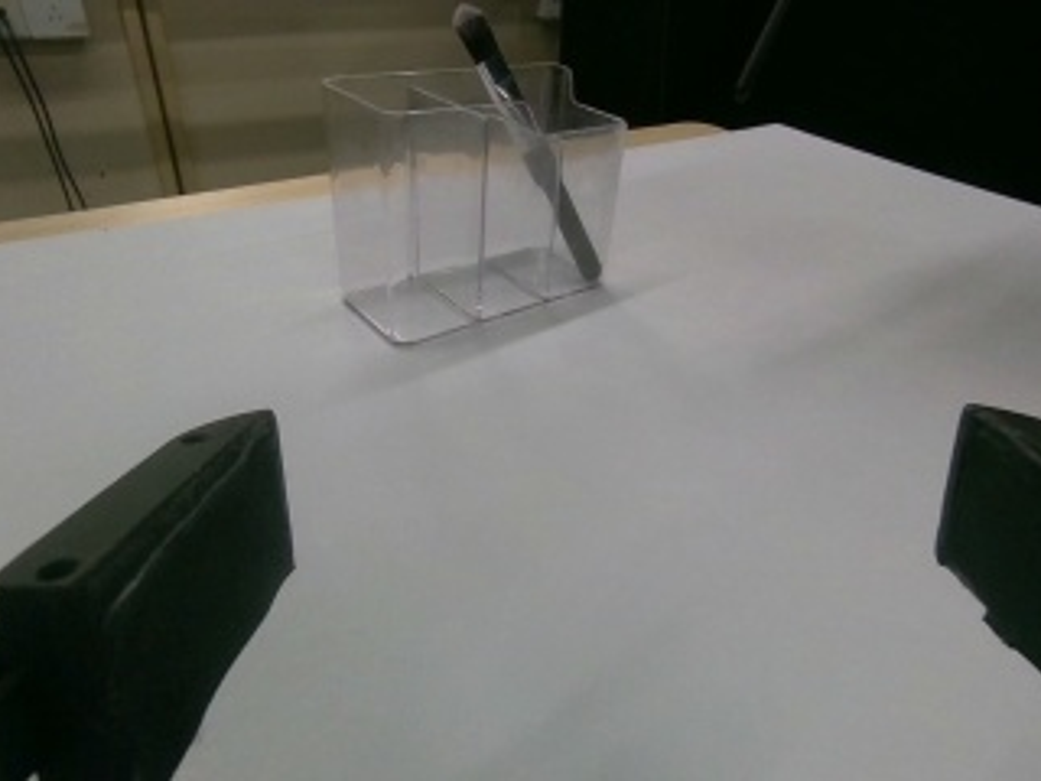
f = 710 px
object width the organiser: 13.3 centimetres.
Distance (the organiser near (x=476, y=196), the standing brush near (x=528, y=135)): 3.4 centimetres.
